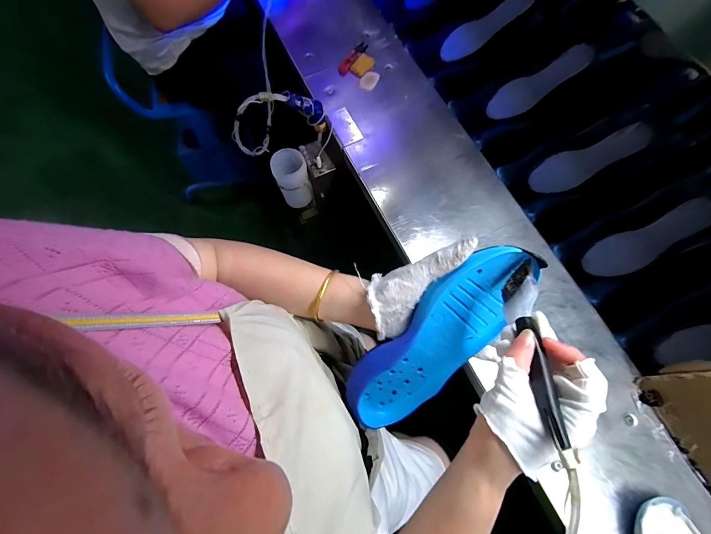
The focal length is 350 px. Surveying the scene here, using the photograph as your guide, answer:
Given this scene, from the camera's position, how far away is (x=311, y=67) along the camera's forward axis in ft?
2.53

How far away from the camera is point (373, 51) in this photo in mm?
784

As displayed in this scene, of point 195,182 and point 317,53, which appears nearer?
point 317,53

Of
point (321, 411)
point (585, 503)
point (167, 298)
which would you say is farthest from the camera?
point (585, 503)

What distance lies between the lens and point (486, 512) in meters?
0.26

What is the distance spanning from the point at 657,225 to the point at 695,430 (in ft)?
1.14

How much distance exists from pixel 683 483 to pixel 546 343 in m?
0.47

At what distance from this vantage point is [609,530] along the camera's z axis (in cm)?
49.2

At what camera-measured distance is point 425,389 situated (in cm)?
38.2

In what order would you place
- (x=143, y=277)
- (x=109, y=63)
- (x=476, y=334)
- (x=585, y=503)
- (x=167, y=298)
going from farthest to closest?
1. (x=109, y=63)
2. (x=585, y=503)
3. (x=476, y=334)
4. (x=167, y=298)
5. (x=143, y=277)

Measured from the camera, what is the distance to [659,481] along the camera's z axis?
0.51 meters

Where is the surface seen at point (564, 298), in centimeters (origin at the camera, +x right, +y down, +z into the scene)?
(35.5, 5.3, 59.0)

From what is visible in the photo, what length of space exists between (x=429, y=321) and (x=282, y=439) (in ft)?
0.59

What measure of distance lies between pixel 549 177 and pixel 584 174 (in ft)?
0.21

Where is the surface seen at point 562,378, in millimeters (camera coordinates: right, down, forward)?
(157, 85, 264)

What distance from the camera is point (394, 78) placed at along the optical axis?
76.2 centimetres

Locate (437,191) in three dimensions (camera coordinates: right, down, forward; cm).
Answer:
(15.6, -14.5, 66.4)

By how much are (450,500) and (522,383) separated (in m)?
0.11

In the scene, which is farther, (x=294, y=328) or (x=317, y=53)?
(x=317, y=53)

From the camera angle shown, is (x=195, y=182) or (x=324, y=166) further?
(x=195, y=182)

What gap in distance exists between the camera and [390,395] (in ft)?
1.28

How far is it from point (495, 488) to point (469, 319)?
0.497ft

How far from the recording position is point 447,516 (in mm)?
270
